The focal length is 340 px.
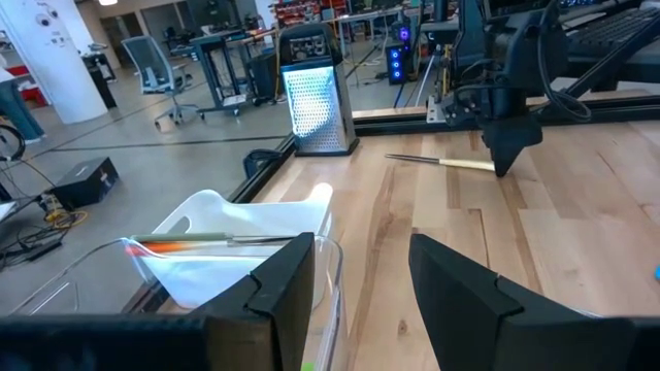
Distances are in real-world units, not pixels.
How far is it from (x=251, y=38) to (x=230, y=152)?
192.3cm

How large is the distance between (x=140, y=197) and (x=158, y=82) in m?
2.092

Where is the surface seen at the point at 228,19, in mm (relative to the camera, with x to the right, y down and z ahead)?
(-1305, -2119, 4143)

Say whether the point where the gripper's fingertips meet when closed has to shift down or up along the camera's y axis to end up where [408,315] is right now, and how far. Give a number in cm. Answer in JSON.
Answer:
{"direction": "down", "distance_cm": 10.3}

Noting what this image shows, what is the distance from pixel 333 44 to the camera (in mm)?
591

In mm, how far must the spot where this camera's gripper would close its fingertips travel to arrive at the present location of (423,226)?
342

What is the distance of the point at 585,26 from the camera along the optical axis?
2.833 ft

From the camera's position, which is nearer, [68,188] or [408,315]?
[408,315]

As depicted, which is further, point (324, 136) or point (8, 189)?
point (8, 189)

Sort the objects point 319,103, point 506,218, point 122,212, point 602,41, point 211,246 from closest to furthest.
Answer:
point 211,246
point 506,218
point 319,103
point 602,41
point 122,212

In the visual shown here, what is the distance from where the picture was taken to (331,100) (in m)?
0.623

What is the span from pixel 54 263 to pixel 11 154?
4.405ft

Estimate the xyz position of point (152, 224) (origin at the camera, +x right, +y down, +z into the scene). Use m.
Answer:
(-1.261, 0.248, 2.316)

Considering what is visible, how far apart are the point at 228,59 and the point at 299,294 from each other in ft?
15.458

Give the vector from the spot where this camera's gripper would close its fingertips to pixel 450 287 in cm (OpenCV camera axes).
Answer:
(1.7, 0.4, -3.3)

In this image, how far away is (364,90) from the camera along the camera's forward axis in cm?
416.1

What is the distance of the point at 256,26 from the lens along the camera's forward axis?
4781 mm

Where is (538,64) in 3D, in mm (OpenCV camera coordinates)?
(220, -133, 354)

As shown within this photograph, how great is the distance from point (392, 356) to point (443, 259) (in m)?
0.240

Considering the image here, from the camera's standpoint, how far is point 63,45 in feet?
14.905

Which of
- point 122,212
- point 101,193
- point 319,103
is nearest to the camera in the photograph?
point 319,103

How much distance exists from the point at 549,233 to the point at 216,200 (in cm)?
41.4

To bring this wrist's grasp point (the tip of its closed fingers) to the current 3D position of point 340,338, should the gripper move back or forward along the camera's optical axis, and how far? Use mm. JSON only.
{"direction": "forward", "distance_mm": 200}

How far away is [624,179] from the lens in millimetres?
443

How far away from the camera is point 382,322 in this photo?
1.046ft

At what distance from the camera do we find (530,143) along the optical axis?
44.0cm
